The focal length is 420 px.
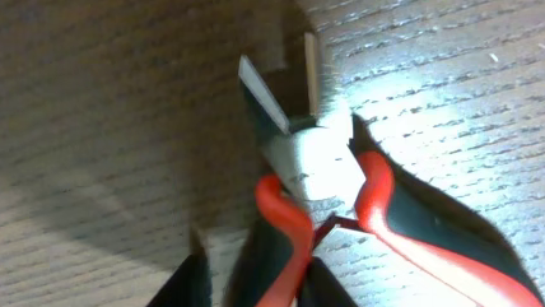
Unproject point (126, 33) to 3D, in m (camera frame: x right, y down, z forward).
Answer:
(-0.025, -0.020, 0.068)

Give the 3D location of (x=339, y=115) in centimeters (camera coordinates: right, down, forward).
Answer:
(1.2, -0.7, 7.8)

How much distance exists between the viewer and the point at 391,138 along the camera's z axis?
0.271 ft

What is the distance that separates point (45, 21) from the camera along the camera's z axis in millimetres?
66

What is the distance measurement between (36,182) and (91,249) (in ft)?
0.067

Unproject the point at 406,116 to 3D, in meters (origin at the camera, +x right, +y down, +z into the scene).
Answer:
(0.026, -0.007, 0.080)

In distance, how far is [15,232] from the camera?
0.297 ft

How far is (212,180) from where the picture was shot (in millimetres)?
86

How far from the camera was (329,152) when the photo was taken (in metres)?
0.077

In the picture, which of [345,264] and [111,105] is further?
[345,264]

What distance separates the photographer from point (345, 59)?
0.239 ft

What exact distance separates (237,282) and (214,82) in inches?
2.00

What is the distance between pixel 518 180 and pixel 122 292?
0.095 m

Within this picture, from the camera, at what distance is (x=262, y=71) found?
73mm

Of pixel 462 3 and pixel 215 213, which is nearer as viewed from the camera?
pixel 462 3

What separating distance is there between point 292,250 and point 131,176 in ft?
0.118

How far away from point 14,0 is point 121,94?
23mm

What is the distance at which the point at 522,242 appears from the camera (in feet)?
0.330

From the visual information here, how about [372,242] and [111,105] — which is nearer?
[111,105]

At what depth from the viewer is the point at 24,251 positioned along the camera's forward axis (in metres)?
0.094

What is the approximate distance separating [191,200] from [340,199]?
0.102ft
